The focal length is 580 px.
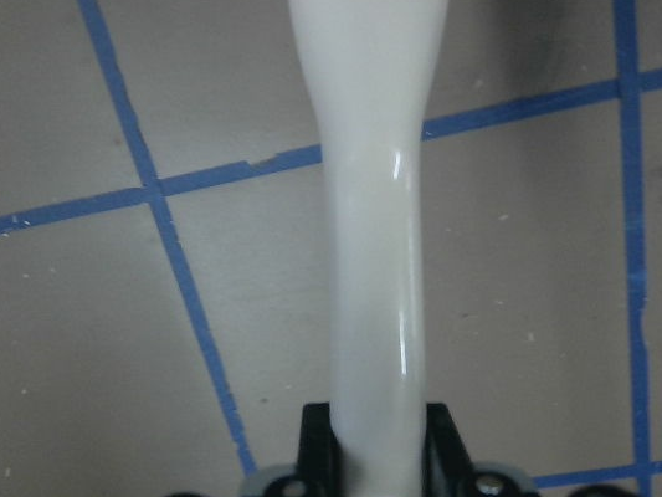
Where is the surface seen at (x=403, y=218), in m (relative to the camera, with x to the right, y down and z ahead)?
(0.017, -0.007, 0.136)

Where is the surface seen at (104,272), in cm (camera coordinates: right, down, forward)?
(-13.1, 1.4, 33.4)

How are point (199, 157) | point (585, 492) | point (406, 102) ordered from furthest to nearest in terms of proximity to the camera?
point (199, 157) → point (406, 102) → point (585, 492)

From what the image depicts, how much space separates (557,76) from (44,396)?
358 mm

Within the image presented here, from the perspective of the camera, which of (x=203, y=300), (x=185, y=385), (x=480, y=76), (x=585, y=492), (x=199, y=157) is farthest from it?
(x=185, y=385)

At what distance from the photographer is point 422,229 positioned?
1.014 ft

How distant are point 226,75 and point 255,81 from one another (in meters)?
0.014

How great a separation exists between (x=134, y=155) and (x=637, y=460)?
13.72 inches

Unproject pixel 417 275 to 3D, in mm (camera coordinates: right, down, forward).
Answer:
(21, 6, 139)

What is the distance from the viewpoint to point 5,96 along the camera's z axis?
0.974 feet

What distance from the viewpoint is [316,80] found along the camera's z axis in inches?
5.47

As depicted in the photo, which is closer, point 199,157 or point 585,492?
point 585,492

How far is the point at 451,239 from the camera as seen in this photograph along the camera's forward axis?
1.017 ft

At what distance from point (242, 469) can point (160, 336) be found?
0.361 feet

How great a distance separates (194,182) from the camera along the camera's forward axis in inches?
12.12

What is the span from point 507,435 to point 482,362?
0.056m

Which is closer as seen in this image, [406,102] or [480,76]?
[406,102]

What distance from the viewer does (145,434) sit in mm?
381

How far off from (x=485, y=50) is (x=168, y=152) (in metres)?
0.167

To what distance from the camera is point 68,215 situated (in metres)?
0.322

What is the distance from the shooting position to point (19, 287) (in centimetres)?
34.4

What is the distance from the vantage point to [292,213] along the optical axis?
311mm

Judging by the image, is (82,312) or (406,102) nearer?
(406,102)
